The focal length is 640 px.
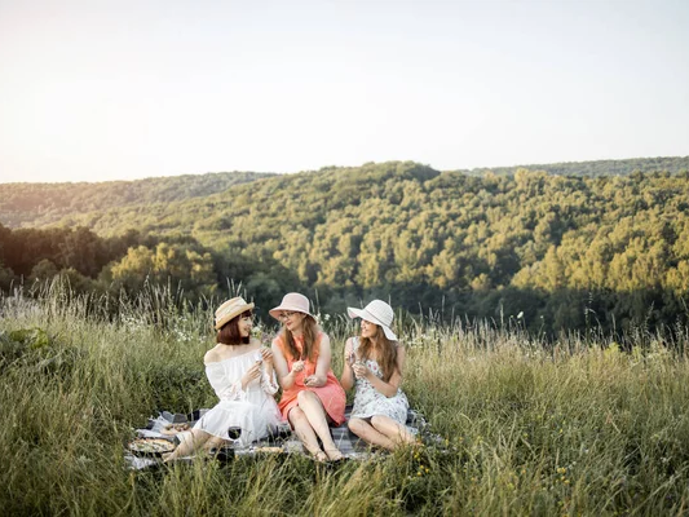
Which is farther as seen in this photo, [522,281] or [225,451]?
[522,281]

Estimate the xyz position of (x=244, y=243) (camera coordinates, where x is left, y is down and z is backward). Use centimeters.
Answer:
(618, -92, -3943)

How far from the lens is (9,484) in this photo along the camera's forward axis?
121 inches

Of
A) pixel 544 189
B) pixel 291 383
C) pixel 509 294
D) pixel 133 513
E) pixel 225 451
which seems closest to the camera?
pixel 133 513

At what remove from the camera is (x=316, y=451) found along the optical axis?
3794 millimetres

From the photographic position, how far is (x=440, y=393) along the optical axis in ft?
16.7

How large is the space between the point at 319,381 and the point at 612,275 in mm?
23851

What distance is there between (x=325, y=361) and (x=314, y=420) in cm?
60

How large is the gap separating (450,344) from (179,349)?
2.69m

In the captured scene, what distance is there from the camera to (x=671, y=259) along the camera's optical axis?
23.7 meters

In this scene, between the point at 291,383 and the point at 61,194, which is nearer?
the point at 291,383

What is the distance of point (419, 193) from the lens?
144 feet

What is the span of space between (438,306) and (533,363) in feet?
89.3

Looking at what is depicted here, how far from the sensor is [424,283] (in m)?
34.2

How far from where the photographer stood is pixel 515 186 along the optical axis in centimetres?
3973

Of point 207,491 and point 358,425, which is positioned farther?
point 358,425

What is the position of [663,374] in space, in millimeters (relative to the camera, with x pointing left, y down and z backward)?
(-2711, 982, -5418)

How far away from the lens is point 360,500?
2.97 metres

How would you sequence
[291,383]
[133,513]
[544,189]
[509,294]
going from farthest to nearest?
[544,189]
[509,294]
[291,383]
[133,513]

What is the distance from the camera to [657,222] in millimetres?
26421

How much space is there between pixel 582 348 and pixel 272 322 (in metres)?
16.6

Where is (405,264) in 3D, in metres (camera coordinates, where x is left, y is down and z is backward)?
(-3.34, 0.32, -35.02)

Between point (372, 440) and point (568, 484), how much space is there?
127 centimetres
